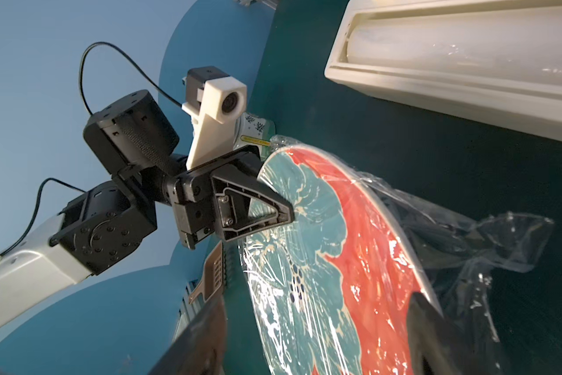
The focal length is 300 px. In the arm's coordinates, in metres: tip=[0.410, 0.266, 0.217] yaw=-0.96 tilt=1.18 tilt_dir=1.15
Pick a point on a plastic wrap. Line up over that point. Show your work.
Plastic wrap: pixel (334, 271)
Spot straight below the gripper: (533, 318)
Error right in the image ≈ -0.071 m
Error up in the image ≈ 0.025 m
Image right, in the arm's axes = (cos(yaw), sin(yaw)) = (cos(-0.96), sin(-0.96)) = (0.574, -0.819)
Image up, in the arm's axes = (-sin(yaw), cos(yaw)) = (0.819, 0.574)
Move = error right × image right + error up × image up = -0.071 × (0.574, -0.819) + 0.025 × (0.819, 0.574) = (-0.020, 0.072) m
Goal = tip + move = (0.410, 0.266) + (-0.020, 0.072) = (0.390, 0.338) m
Distance to move = √((-0.020)² + 0.072²) = 0.075 m
Lined up before moving (within 0.02 m)? 0.075 ≥ 0.02, so no
